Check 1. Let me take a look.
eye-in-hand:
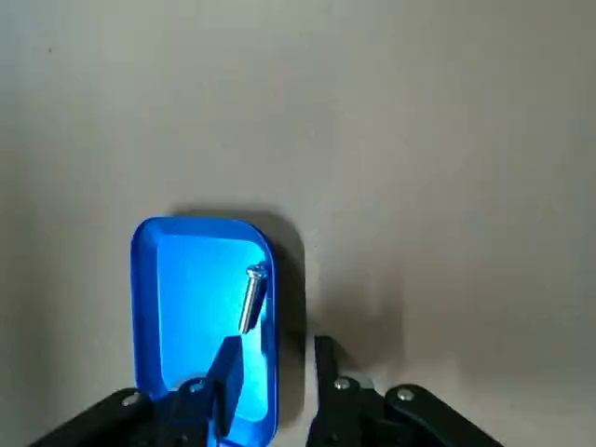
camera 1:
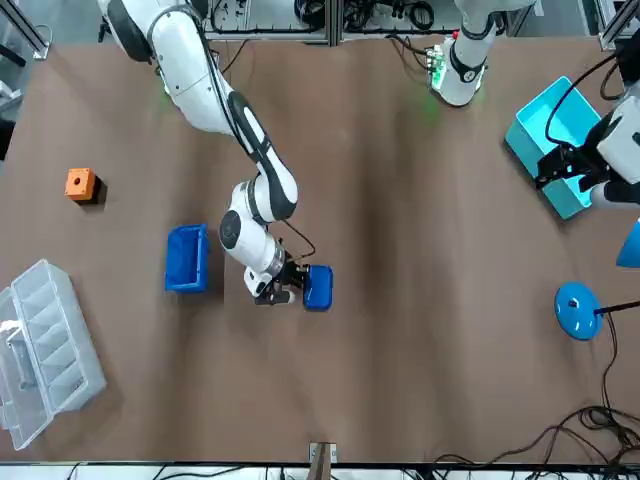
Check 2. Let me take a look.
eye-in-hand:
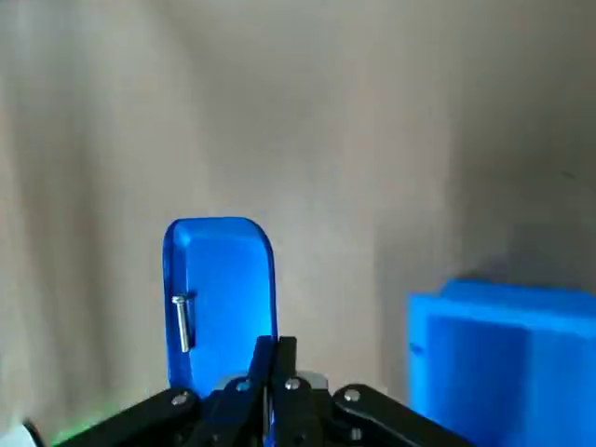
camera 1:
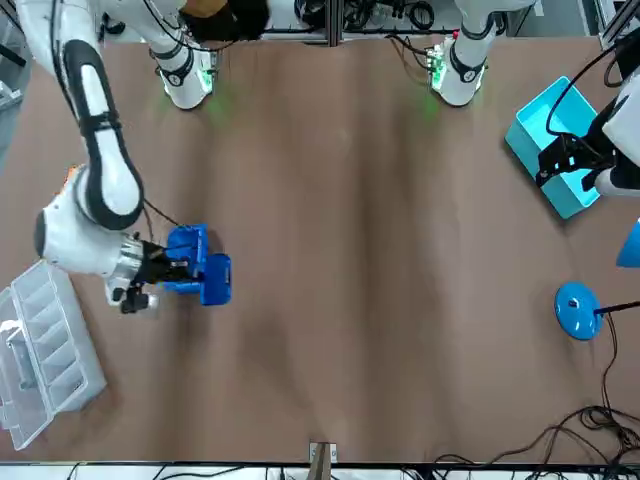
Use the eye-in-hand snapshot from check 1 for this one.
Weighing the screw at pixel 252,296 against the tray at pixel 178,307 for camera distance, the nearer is the screw.
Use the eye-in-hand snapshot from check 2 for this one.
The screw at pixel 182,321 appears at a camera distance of 17.2 cm.
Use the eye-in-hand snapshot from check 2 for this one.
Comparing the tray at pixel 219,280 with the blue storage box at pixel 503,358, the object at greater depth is the blue storage box.
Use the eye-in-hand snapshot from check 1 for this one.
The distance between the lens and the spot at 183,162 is 18.7 cm.
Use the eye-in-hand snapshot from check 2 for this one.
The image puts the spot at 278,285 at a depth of 38.1 cm.
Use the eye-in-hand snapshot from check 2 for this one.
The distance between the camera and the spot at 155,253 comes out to 48.9 cm.
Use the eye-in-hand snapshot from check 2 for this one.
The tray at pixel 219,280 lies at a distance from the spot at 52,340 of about 74.7 cm.
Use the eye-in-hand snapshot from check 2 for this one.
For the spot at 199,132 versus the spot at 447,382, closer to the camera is the spot at 447,382.
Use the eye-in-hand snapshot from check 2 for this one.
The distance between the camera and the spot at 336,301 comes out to 34.6 cm.
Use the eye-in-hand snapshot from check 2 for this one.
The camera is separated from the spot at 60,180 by 60.4 cm.
